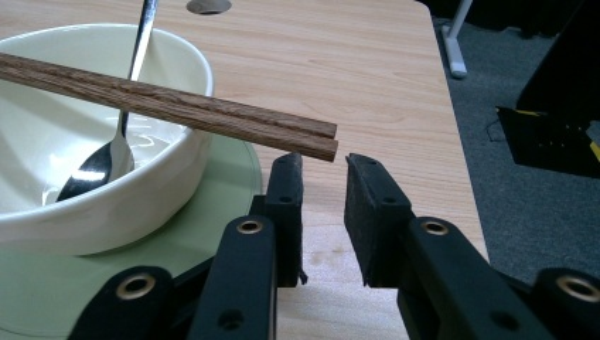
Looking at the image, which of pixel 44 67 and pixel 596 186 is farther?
pixel 596 186

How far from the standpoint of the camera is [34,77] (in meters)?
0.114

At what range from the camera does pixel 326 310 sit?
5.55 inches

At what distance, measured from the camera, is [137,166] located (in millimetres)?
165

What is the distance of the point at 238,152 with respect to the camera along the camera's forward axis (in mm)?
196

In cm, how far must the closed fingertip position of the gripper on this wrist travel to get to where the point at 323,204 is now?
6.8

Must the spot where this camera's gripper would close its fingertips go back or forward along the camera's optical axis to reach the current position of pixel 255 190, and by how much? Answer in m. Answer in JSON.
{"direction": "forward", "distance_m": 0.065}

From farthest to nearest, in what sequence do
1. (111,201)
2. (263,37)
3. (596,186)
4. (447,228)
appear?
(596,186), (263,37), (111,201), (447,228)

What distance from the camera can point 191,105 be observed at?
10.0cm

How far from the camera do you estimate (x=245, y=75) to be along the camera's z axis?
0.258 metres

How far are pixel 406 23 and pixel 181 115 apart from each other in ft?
1.038

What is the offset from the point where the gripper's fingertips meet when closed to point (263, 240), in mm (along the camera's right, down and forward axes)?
(-16, 9, -46)

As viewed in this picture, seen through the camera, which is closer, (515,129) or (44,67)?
(44,67)

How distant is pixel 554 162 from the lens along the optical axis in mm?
1076

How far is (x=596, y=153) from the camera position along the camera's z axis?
1.105 m

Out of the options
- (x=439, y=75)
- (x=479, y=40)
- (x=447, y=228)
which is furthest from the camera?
(x=479, y=40)

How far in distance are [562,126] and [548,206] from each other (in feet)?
1.178

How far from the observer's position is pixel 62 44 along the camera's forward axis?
0.158 metres

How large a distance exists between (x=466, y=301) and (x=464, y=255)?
1.3cm

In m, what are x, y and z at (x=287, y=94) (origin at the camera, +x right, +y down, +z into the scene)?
(-0.009, -0.060, 0.245)

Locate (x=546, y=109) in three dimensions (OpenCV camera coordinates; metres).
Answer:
(0.944, -0.229, 1.163)

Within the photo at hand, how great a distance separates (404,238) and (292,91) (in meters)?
0.192

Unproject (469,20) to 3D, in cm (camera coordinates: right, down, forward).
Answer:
(99.1, -87.1, 178.2)

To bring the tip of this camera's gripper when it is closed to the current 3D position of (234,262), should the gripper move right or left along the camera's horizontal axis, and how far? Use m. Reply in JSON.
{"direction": "left", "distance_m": 0.021}

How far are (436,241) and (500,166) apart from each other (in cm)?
122.5

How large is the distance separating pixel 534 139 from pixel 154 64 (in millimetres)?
1367

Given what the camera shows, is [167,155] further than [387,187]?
Yes
